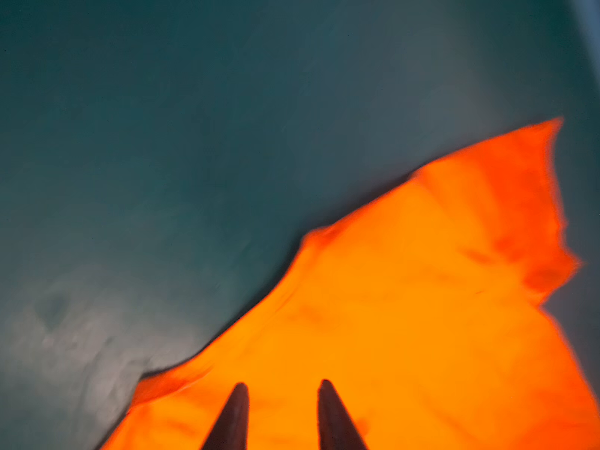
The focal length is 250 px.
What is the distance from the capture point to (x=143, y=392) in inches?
5.96

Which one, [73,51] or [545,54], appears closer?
[73,51]

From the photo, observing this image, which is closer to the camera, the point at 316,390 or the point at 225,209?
the point at 225,209

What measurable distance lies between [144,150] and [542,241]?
0.364 metres

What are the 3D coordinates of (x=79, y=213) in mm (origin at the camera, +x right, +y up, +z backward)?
(-131, 7, -140)

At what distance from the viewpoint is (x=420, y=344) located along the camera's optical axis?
8.81 inches

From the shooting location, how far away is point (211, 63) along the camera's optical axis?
0.165 metres

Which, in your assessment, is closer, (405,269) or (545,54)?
(405,269)

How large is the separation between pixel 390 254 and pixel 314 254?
6.6 cm

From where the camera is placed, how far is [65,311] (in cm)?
13.8

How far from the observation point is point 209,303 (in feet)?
0.544

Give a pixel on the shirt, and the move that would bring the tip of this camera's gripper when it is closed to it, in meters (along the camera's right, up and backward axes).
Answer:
(413, 311), offset (0.104, -0.014, -0.128)

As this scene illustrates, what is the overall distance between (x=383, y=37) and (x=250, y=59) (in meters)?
0.109

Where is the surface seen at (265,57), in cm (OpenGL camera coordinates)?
(-2.4, 10.7, -17.7)

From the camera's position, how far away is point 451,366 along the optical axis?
0.239 metres

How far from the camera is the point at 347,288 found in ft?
0.647

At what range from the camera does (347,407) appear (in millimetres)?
201

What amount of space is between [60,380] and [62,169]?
11.9cm
